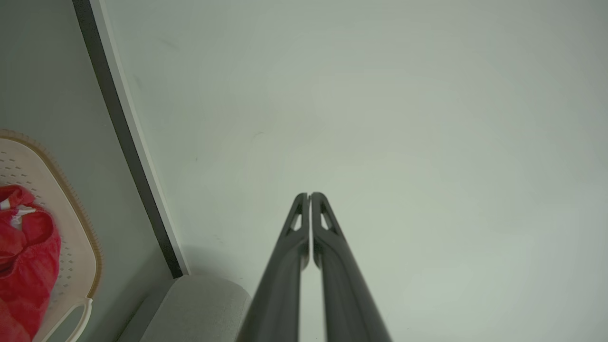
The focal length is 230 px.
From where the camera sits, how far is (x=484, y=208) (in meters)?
0.689

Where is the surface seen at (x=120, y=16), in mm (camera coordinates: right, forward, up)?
(-398, 474, 355)

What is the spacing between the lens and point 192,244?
78.4 centimetres

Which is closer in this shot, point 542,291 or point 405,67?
point 405,67

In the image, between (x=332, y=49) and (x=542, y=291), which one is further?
(x=542, y=291)

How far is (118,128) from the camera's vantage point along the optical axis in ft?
1.928

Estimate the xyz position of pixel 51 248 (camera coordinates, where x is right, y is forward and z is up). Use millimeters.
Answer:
(-390, 333, -104)

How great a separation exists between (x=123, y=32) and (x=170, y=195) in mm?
426

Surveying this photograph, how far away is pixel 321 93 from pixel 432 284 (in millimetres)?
803

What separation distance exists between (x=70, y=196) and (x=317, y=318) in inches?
35.39

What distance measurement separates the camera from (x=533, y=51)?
0.486 meters

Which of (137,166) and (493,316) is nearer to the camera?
(137,166)

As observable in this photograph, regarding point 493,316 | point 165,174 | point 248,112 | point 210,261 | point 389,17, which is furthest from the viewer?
point 493,316

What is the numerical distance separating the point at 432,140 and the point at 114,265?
2.941 ft

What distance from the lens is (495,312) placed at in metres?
0.920

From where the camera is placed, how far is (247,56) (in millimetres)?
510

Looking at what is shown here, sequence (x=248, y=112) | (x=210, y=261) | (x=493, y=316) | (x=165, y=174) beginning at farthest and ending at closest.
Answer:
(x=493, y=316), (x=210, y=261), (x=165, y=174), (x=248, y=112)

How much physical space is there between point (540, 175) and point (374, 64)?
57.7 cm

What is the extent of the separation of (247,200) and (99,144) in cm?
39.0

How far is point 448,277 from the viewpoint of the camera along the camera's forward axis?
0.836m

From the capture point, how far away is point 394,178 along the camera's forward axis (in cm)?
65.3

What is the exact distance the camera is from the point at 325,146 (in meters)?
0.609

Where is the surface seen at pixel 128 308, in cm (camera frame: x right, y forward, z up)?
(-50.2, 63.6, -36.7)
